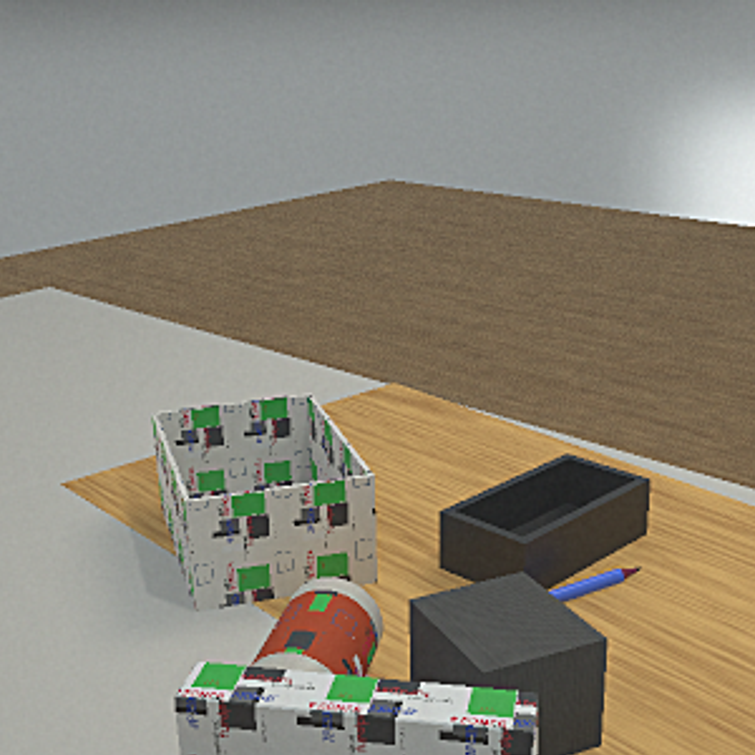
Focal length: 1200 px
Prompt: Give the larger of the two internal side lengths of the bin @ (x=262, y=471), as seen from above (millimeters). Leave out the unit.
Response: 160

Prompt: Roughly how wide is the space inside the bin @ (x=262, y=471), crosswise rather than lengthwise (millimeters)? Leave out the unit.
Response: 113

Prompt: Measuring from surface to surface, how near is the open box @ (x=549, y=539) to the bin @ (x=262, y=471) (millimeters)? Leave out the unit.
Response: 45

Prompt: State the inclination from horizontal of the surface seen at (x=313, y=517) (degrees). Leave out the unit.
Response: 90

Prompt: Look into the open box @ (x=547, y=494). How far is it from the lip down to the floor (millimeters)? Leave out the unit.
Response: 35

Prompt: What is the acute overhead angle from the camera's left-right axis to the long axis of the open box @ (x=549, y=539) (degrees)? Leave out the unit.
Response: 45

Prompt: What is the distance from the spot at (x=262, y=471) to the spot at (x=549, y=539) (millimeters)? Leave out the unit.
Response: 252

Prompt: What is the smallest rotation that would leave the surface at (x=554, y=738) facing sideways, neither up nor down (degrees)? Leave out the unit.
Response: 0

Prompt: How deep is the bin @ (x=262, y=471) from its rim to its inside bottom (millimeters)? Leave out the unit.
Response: 72

